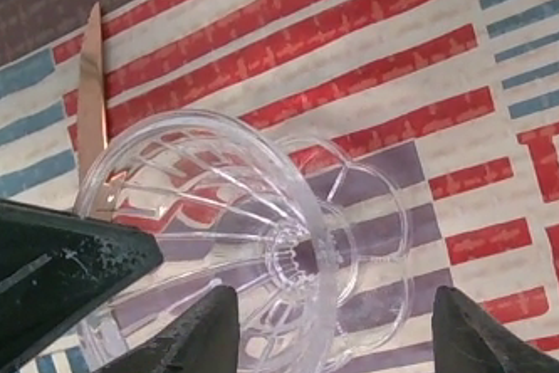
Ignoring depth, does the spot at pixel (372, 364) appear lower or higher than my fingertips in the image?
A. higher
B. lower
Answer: B. lower
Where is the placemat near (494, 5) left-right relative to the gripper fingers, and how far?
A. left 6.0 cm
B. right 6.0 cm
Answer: B. right 6.0 cm
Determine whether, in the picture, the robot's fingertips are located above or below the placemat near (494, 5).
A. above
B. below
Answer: B. below
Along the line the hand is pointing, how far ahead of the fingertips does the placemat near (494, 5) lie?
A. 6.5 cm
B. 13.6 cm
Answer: B. 13.6 cm
